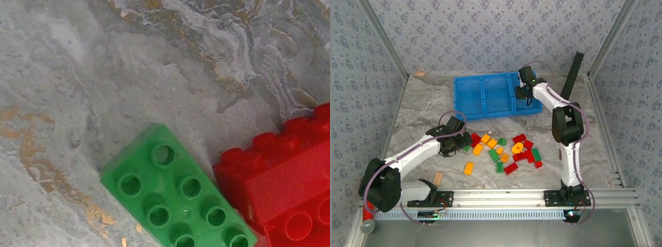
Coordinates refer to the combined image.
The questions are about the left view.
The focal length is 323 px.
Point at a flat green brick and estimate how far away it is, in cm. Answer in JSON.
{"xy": [177, 204], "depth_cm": 12.4}
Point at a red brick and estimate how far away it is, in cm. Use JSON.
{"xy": [316, 183], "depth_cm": 12.0}
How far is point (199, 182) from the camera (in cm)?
12.3
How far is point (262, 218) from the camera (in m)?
0.119
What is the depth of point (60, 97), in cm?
12.6
